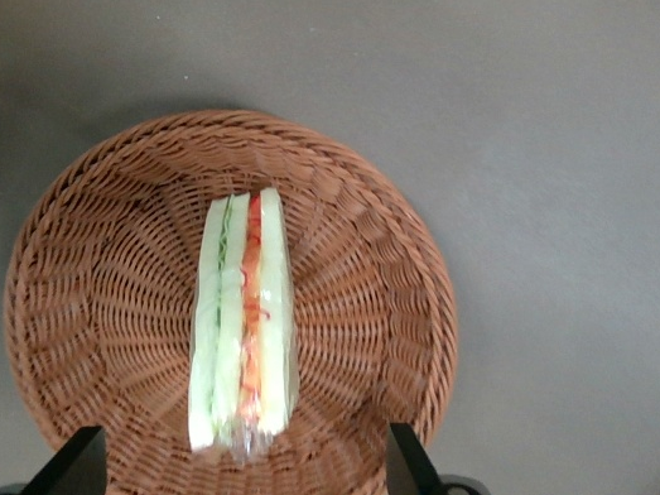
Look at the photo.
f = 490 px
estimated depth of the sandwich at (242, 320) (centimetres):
26.1
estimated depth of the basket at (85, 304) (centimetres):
34.7
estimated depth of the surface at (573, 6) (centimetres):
31.2
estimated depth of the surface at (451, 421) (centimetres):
37.7
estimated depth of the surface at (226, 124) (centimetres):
27.8
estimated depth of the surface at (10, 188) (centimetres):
34.4
